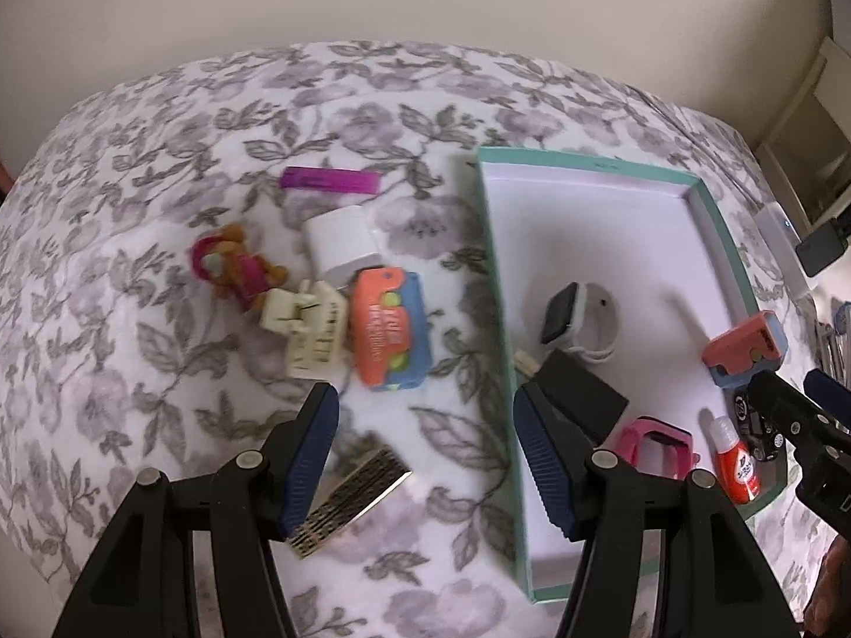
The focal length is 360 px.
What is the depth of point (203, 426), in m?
0.183
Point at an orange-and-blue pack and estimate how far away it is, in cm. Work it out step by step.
Pixel: (387, 332)
Edges: (381, 267), (395, 388)
Size in pixels = sqrt((395 - 381)^2 + (388 - 267)^2) = 122 px
Actual size ≈ 7.0 cm
Depth = focal length * actual size / size in pixels = 360 * 7.0 / 122 = 20.7 cm
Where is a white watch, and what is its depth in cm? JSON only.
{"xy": [577, 321], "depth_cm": 18.3}
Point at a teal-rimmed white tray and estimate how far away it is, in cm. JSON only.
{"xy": [718, 224], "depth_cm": 24.1}
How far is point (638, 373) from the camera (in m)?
0.204
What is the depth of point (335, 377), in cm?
20.2
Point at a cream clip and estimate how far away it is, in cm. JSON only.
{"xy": [308, 329], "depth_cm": 17.0}
